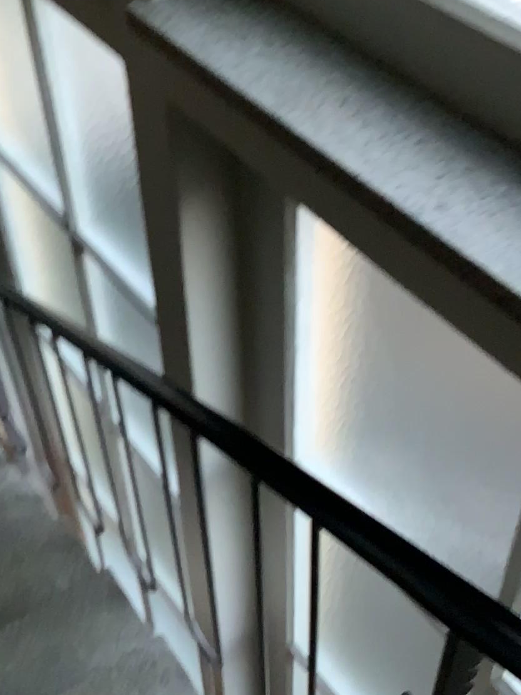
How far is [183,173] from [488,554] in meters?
0.85

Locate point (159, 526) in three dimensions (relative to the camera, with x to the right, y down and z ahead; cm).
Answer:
(-23, 41, 232)

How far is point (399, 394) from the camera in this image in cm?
183

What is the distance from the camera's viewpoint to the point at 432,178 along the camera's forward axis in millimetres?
1176

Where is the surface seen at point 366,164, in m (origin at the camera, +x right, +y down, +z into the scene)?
(0.13, -0.22, 1.21)

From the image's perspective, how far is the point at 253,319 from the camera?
217cm

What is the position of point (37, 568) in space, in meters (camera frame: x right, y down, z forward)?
(-0.60, 0.59, 2.72)

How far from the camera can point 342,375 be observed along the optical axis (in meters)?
2.09

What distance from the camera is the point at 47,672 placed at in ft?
7.57

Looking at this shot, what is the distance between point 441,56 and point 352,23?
171 millimetres

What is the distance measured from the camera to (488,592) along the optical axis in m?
1.81

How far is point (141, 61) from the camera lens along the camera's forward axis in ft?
5.51

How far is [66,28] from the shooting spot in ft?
7.95

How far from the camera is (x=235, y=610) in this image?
113 inches
